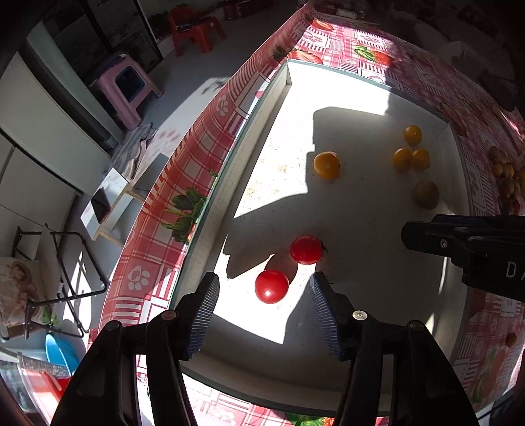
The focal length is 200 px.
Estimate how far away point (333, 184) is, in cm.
15.1
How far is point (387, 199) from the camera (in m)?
0.144
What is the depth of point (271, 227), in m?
0.145
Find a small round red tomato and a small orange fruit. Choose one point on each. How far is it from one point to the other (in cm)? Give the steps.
Small round red tomato: at (272, 283), depth ≈ 11.6 cm
Small orange fruit: at (327, 164), depth ≈ 14.0 cm
Offset across the image ≈ 8.9 cm
Depth offset = 14.0 - 11.6 = 2.4 cm
Straight-line distance = sqrt(offset across the image^2 + depth offset^2) = sqrt(8.9^2 + 2.4^2) = 9.2 cm
